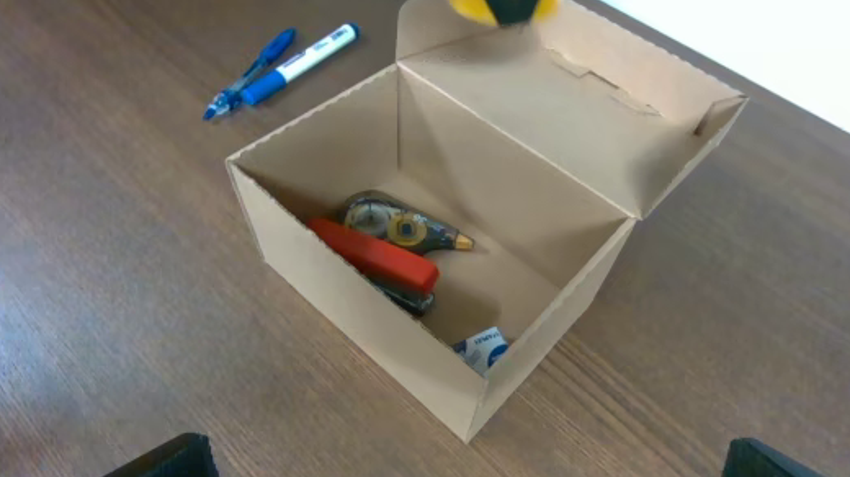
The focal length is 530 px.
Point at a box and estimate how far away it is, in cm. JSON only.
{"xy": [532, 128], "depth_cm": 33.8}
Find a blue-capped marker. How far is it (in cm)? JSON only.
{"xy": [329, 46], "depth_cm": 49.9}
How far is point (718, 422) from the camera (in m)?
0.34
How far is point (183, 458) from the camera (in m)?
0.08
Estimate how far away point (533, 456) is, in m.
0.32
